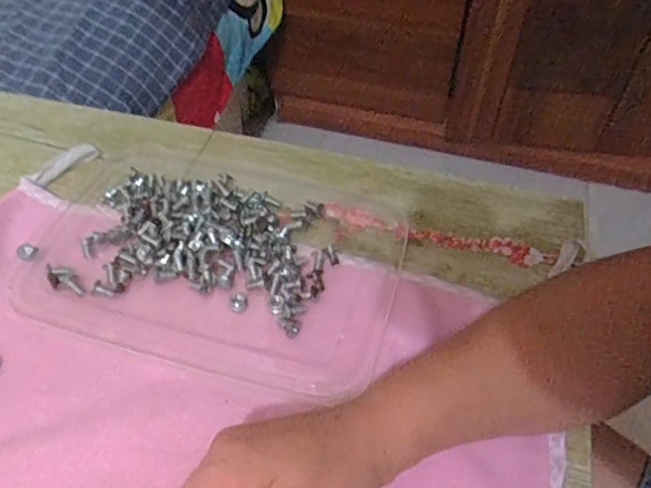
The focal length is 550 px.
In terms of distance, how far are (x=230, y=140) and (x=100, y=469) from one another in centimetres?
25.5

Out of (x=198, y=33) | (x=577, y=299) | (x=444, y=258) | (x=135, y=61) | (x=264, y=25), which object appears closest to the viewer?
(x=577, y=299)

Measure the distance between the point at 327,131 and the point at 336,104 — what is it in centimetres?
18.2

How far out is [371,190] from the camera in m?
0.403

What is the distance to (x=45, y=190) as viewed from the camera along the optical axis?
39.7 centimetres

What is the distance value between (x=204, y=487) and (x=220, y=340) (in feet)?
0.376

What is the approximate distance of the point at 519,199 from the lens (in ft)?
1.333

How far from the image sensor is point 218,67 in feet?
3.393

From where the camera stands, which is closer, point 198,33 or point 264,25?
point 198,33

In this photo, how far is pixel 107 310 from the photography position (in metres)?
0.332

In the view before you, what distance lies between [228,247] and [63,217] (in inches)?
5.02

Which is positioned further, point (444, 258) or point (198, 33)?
point (198, 33)

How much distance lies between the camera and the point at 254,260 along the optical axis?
351 millimetres

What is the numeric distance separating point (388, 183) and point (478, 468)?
208 millimetres

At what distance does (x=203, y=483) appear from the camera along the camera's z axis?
216 millimetres

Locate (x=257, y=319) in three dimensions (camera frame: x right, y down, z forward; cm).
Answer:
(-4.1, 4.6, 33.0)

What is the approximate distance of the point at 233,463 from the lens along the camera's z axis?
0.218m

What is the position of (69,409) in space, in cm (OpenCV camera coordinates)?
(-13.7, 8.9, 29.4)

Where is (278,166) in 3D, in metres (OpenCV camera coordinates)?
(-0.036, -0.059, 0.419)

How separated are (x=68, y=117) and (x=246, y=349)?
28.0 cm

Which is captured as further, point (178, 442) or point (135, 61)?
point (135, 61)

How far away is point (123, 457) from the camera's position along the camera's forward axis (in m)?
0.280

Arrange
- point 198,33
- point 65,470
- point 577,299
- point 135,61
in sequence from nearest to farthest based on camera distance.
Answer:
point 65,470, point 577,299, point 135,61, point 198,33
